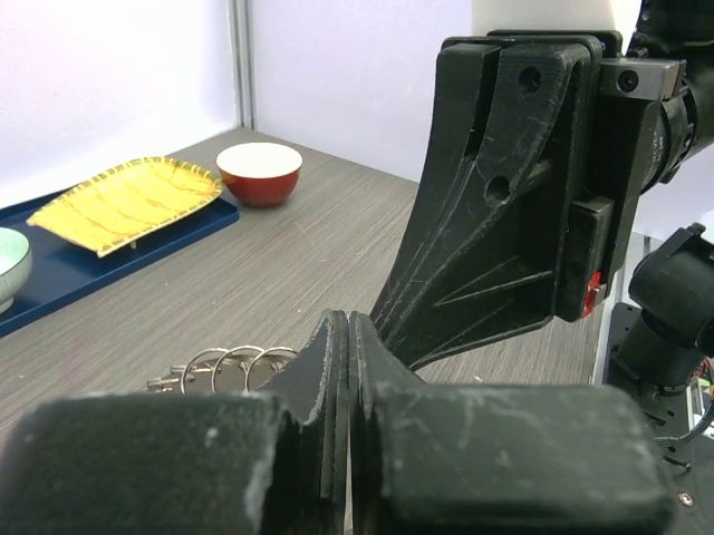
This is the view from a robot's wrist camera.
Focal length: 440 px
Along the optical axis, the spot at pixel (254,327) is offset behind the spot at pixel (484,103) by 29.8 cm.
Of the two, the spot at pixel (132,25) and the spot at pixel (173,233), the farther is the spot at pixel (132,25).
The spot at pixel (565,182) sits 14.1 cm from the camera.
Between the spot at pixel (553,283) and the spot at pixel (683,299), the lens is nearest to the spot at pixel (553,283).
